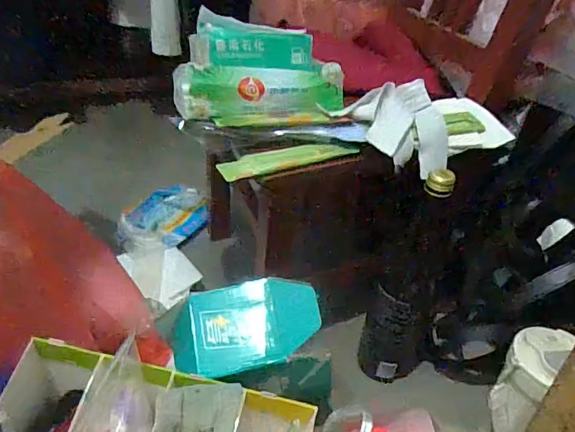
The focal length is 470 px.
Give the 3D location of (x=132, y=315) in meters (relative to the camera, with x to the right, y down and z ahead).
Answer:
(-0.187, 0.119, 0.567)

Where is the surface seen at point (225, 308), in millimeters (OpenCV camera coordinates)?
(-63, 94, 479)

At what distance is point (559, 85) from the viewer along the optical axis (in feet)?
1.76

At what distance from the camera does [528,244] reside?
1.991ft

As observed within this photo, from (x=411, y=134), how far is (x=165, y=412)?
358mm

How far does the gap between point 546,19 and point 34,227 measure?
58.5cm

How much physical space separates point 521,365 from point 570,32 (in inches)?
14.83

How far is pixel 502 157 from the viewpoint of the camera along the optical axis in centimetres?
63.0

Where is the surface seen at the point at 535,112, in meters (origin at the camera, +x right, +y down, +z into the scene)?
(0.304, -0.127, 0.577)

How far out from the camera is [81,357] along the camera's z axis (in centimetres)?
47.1

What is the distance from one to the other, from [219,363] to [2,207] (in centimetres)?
25.6

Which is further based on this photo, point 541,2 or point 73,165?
point 73,165

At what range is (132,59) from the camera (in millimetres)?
1156

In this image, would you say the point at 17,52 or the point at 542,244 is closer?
the point at 542,244

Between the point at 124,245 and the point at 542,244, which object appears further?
the point at 124,245

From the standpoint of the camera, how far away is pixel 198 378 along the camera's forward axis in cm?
44.2

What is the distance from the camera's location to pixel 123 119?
1.20m

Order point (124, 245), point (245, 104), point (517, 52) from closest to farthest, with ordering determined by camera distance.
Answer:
point (245, 104) < point (517, 52) < point (124, 245)

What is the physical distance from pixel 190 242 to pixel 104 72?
59.2cm

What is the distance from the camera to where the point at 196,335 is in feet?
1.53

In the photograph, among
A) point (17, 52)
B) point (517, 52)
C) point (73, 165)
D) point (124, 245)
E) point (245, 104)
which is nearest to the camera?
point (245, 104)

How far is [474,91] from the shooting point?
0.57 meters

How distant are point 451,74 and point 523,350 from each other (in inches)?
13.90
